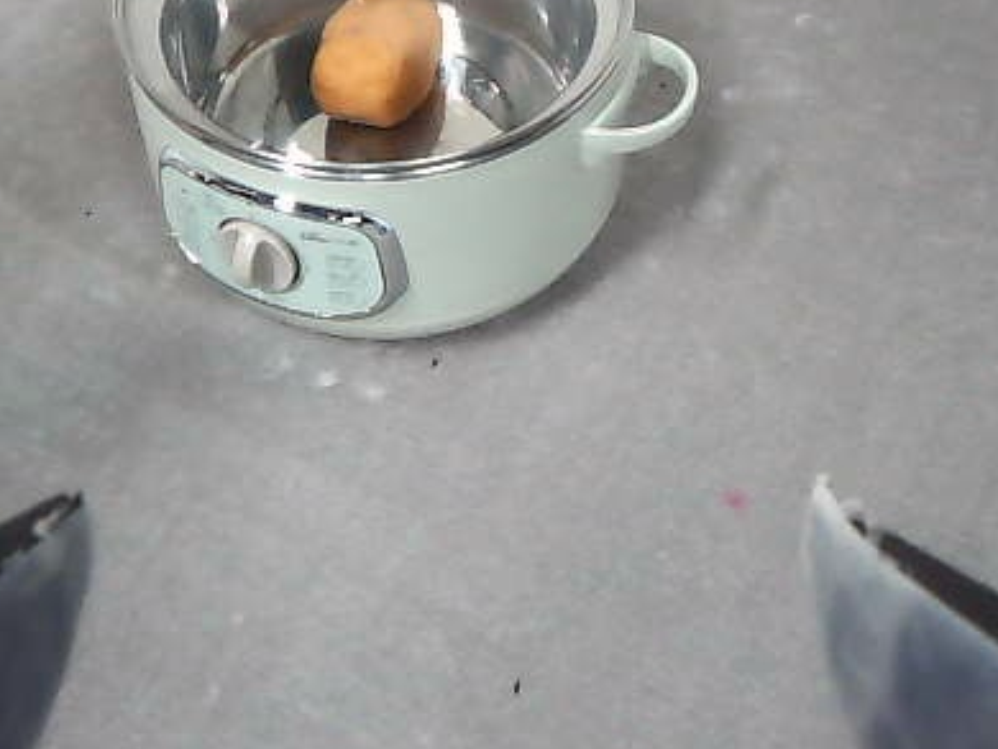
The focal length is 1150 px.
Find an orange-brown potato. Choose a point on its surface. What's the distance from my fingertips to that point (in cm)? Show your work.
Where the fingertips would meet: pixel (477, 577), depth ≈ 12.3 cm
Orange-brown potato: pixel (374, 57), depth ≈ 56.2 cm
Forward = object depth - fingertip depth = 56.2 - 12.3 = 43.9 cm
Right of the fingertips ≈ -4.6 cm
Down from the fingertips ≈ -14.9 cm
Distance = sqrt(forward^2 + right^2 + down^2) = sqrt(43.9^2 + (-4.6)^2 + (-14.9)^2) = 46.6 cm
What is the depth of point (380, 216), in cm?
48.5
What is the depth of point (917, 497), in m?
0.53
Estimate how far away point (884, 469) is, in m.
0.54
